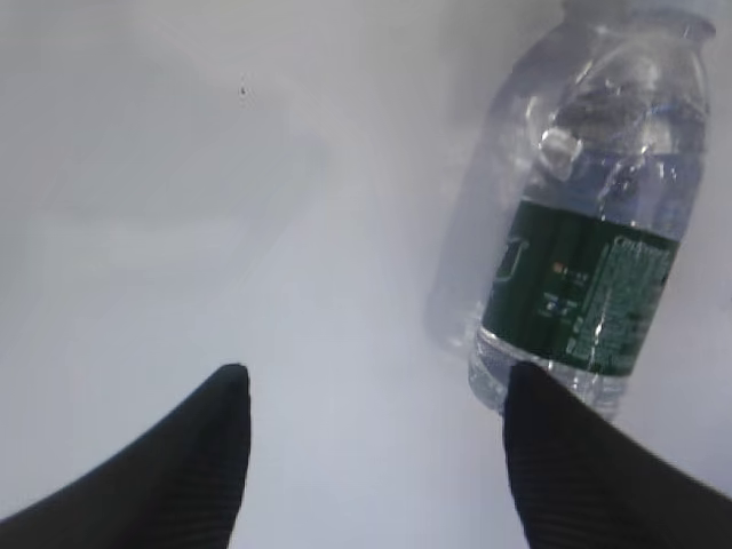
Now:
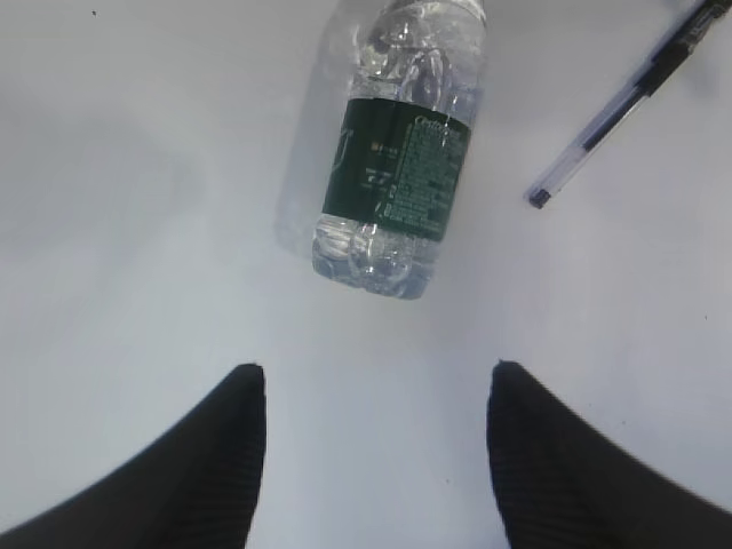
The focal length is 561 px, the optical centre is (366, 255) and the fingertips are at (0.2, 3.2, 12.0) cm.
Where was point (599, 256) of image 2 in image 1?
out of view
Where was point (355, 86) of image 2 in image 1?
[529, 183]
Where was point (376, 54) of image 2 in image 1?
[560, 153]
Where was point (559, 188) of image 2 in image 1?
out of view
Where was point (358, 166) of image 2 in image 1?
[534, 288]
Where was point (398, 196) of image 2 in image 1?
[585, 331]
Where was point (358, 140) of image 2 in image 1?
[535, 255]
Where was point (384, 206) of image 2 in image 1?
[567, 341]
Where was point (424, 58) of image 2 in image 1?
[625, 166]
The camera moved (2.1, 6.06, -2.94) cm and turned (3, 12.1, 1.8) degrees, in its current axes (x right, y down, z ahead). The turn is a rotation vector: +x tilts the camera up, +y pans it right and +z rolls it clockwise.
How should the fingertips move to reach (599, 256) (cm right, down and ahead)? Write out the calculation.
In image 1: out of view, so can't triangulate
Estimated depth ≈ 30.8 cm
Right of the camera = (x - centre x) × depth / focal length = (599 - 366) × 30.8 / 561 = 12.8 cm
Down from the camera = (y - centre y) × depth / focal length = (256 - 255) × 30.8 / 561 = 0.1 cm
From the fingertips = (right, down, depth) - fingertips = (12.8, 0.1, 30.8) - (0.2, 3.2, 12.0) = (12.6, -3.1, 18.8) cm
Between the fingers? no
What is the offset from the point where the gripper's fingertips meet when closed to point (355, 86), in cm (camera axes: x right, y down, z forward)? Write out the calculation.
In image 1: (529, 183)
Lens distortion: small
With the camera's turn undone = (529, 183) rotated by (-3, -12.1, -1.8) degrees = (404, 212)
Disparity in y = 212 - 86 = 126 px
Pixels from centre = 212 - 255 = -43 px
Depth = (focal length × move down - pixels from centre × move ahead) / disparity = (561 × 6.06 - (-43) × (-2.94)) / 126 = (3399.66 - 126.42) / 126 = 3273.24 / 126 = 26.0 cm
Right of the camera = (x - centre x) × depth / focal length = (355 - 366) × 26.0 / 561 = -0.5 cm
Down from the camera = (y - centre y) × depth / focal length = (86 - 255) × 26.0 / 561 = -7.8 cm
From the fingertips = (right, down, depth) - fingertips = (-0.5, -7.8, 26.0) - (0.2, 3.2, 12.0) = (-0.7, -11.0, 14.0) cm
Between the fingers? no
